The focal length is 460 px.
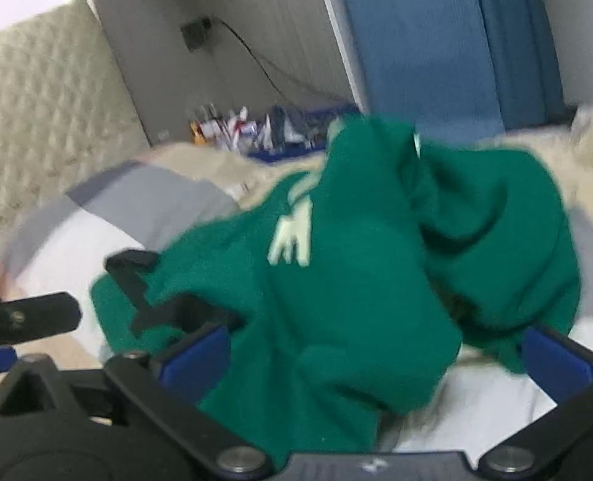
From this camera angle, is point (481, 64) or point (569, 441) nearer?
point (569, 441)

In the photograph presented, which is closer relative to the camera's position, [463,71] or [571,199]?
[571,199]

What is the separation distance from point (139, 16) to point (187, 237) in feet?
2.90

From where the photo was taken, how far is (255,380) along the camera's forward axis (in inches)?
13.53

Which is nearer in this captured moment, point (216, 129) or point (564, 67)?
point (216, 129)

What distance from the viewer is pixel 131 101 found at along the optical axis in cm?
111.9

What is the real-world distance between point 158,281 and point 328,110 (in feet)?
3.04

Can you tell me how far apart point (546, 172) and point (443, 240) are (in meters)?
0.14

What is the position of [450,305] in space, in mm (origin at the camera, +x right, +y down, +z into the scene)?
(115, 50, 329)

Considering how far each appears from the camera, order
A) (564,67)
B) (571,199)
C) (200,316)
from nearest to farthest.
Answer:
1. (200,316)
2. (571,199)
3. (564,67)

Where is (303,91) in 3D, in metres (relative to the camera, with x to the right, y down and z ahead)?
(0.013, -0.461, 1.371)

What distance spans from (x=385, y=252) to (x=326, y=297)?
57 mm

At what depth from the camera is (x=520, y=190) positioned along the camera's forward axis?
1.137 ft

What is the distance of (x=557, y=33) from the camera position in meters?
1.69

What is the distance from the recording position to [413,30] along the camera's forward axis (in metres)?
1.13

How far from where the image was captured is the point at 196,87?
4.541 ft

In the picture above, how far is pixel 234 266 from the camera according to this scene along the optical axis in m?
0.42

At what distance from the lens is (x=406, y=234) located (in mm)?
364

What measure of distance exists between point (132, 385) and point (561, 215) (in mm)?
400

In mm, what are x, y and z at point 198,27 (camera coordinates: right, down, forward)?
(-334, -666, 1323)

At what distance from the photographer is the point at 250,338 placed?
36.7 cm

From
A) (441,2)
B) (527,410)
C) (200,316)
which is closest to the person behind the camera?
(527,410)

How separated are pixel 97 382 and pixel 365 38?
1290 millimetres
